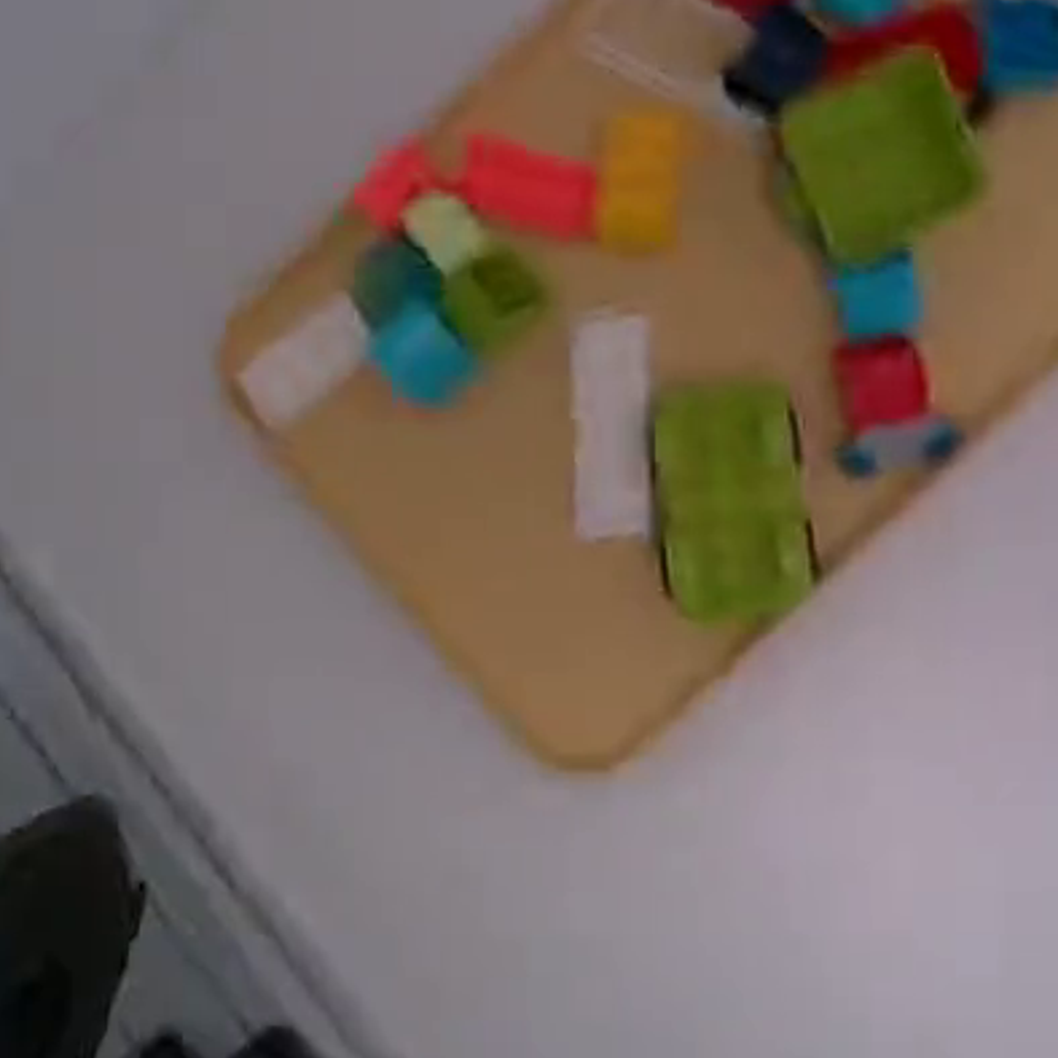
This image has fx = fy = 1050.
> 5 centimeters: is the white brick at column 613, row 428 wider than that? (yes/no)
no
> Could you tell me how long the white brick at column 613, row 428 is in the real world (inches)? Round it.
4 inches or so.
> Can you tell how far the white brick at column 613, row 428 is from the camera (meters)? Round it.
0.45 meters from the camera.
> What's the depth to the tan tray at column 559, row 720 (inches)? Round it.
Depth: 18 inches.
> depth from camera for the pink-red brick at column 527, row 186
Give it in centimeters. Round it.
It's 46 centimeters away.
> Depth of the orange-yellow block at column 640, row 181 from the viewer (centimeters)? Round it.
Close to 44 centimeters.
